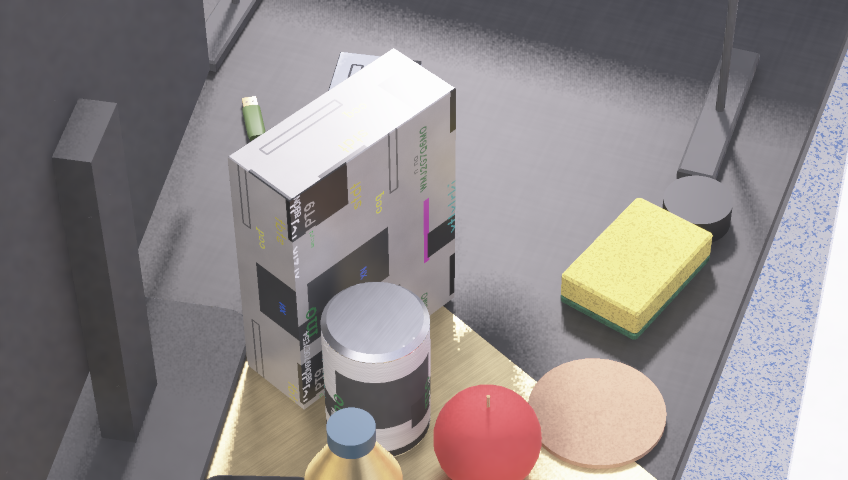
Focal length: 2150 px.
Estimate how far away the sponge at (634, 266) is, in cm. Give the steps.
Real span ≈ 7.3 cm
Opposite edges: (601, 235), (671, 300)
Apparent span = √((671 - 601)² + (300 - 235)²) = 96 px
Distance = focal length · real span / apparent span = 2150 · 7.3 / 96 = 163.5 cm
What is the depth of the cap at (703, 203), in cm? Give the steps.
Real span ≈ 5.6 cm
Opposite edges: (672, 183), (730, 221)
Apparent span = √((730 - 672)² + (221 - 183)²) = 69 px
Distance = focal length · real span / apparent span = 2150 · 5.6 / 69 = 174.5 cm
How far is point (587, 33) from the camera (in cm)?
183.1
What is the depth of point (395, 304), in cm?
145.9
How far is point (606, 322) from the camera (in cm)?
159.2
